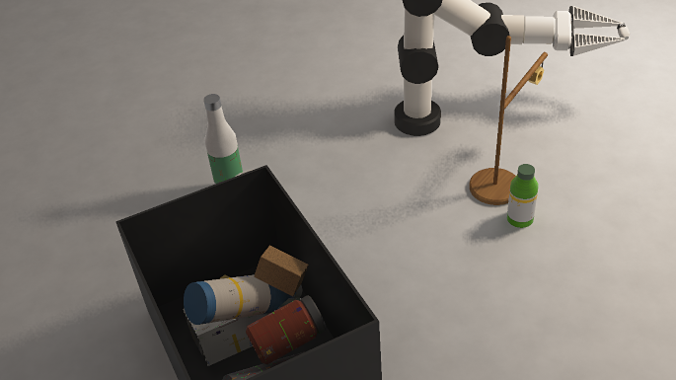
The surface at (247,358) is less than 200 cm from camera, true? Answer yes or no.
Yes.
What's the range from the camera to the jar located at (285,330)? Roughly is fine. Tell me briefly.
Around 111 cm.
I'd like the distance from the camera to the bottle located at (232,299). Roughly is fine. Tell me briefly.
About 115 cm.
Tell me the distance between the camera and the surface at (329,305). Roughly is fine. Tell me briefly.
Roughly 127 cm.
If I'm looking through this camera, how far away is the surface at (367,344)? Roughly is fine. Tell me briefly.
The depth is 109 cm.
